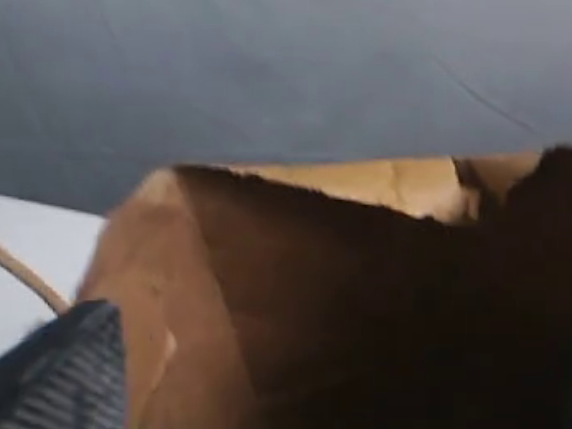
sideways alignment to the brown paper bag seen at (351, 291) - right 0.008 metres
forward distance from the jaw tips along the gripper's axis to the brown paper bag seen at (351, 291) - 0.169 metres
